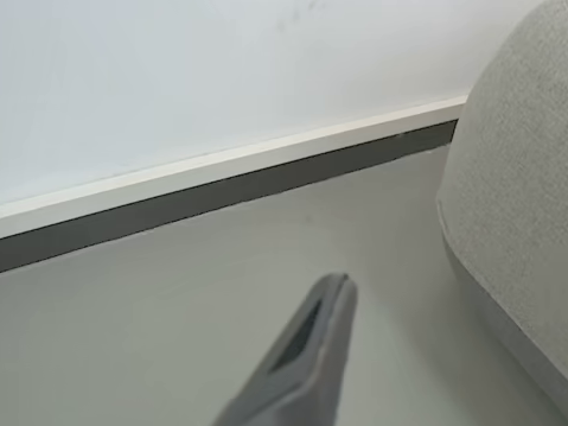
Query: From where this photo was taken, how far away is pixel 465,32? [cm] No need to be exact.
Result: 67 cm
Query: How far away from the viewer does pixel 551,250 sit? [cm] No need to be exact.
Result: 38 cm
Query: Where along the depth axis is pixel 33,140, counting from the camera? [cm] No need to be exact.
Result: 55 cm
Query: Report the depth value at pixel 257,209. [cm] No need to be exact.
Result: 68 cm
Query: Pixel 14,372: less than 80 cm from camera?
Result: yes
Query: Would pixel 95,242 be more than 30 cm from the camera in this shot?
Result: yes
